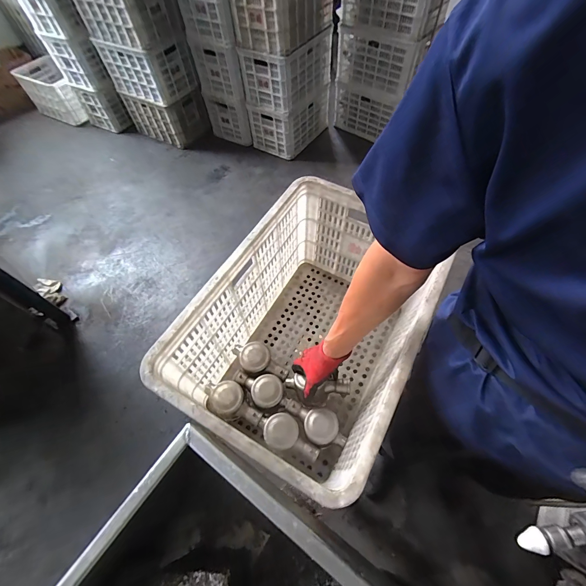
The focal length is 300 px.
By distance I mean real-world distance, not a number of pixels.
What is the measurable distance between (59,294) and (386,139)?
1867 millimetres

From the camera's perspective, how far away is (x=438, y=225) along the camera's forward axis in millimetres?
291

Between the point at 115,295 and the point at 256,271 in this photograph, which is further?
the point at 115,295

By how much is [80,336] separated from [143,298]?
1.155 feet

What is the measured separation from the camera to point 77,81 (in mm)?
1782

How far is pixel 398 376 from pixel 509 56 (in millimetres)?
397

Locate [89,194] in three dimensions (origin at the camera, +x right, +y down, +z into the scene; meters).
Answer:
(-1.277, -0.615, 1.910)

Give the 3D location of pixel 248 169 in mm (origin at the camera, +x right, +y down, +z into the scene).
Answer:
(-316, -873, 2162)

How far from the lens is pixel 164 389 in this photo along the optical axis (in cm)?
45.8

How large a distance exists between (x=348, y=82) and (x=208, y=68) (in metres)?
1.039

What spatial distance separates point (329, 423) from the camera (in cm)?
65.4

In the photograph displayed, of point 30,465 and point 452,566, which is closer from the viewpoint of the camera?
point 452,566

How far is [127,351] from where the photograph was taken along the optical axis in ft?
4.837

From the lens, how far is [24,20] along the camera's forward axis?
168.0 centimetres

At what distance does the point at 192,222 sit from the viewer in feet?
6.244

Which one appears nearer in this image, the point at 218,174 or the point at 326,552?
the point at 326,552

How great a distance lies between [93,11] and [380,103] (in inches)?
68.54

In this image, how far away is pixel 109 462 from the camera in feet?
4.029

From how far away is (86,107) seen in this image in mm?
1948

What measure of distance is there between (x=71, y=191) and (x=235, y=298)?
1.871 meters

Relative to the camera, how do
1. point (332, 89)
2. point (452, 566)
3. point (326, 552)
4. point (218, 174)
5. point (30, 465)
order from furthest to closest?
point (332, 89) > point (218, 174) > point (30, 465) > point (452, 566) > point (326, 552)

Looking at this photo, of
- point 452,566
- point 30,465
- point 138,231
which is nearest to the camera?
point 452,566

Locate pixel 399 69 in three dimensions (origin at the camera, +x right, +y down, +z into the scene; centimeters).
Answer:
(69.4, -145.5, 198.2)
